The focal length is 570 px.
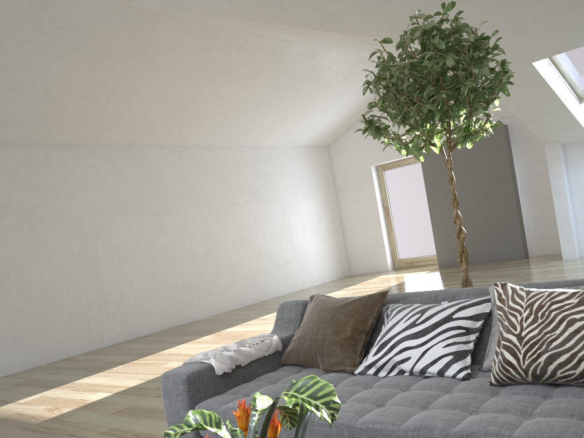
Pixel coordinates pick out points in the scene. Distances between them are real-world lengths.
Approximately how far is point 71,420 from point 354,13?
14.9 feet

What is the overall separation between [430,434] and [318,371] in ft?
3.29

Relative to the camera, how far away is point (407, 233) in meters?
11.3

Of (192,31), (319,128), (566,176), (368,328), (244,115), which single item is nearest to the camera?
(368,328)

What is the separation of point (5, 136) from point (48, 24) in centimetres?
189

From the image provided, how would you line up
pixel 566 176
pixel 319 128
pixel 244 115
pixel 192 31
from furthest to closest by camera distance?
pixel 319 128 → pixel 244 115 → pixel 566 176 → pixel 192 31

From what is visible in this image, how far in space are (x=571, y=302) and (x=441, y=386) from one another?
1.80 feet

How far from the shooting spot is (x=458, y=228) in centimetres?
288

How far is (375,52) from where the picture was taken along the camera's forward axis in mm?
2998

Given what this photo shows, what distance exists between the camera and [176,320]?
28.7ft

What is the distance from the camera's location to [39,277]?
738cm

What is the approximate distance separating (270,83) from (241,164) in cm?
189

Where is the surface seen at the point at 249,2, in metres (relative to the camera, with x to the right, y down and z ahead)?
(-0.42, -2.16, 5.93)

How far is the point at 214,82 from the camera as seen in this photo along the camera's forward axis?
814cm

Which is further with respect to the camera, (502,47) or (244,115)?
(244,115)

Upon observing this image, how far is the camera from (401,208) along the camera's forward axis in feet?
37.2

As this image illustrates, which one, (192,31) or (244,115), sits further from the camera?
(244,115)

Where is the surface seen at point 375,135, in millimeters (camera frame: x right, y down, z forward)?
(427, -422, 2923)

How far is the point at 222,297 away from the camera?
949cm

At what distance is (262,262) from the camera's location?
10270 millimetres

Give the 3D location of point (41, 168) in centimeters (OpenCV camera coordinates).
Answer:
(-323, -65, 766)

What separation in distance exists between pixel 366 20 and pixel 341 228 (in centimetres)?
649

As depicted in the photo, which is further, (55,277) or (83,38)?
(55,277)
